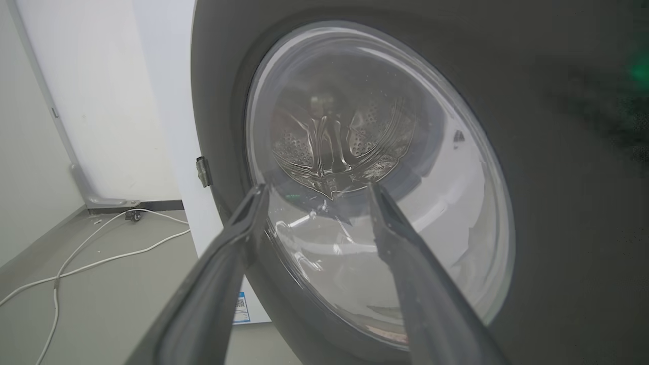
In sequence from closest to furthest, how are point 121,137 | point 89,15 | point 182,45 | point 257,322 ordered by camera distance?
point 182,45, point 257,322, point 89,15, point 121,137

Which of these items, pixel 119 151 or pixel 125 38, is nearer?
pixel 125 38

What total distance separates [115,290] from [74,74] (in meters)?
0.754

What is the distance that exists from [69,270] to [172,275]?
0.376 metres

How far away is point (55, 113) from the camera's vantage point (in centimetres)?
87.9

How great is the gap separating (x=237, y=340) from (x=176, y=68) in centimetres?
60.2

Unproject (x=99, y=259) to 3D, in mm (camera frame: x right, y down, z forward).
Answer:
(-789, 293, 845)

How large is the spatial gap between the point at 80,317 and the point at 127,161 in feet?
1.892

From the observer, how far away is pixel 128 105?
2.937 ft

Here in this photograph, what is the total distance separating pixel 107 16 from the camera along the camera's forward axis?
0.765m

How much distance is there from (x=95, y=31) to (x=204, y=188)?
2.702 feet

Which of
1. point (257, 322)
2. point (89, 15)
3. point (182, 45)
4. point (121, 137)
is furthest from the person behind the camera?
point (121, 137)

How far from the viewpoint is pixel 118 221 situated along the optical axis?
1.038 meters

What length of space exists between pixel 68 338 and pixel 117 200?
1.943 ft

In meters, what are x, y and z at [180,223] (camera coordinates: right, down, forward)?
(-0.589, 0.198, 1.021)

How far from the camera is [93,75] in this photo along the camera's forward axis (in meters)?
0.838

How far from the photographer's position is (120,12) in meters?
0.764

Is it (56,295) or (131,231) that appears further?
(131,231)

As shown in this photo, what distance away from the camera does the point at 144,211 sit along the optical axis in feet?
3.546

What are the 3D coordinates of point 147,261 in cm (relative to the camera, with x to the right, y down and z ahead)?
(-60.1, 29.4, 83.7)

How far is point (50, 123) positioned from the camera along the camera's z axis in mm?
859

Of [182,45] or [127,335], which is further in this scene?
[127,335]

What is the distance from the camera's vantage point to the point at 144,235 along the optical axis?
0.957 metres
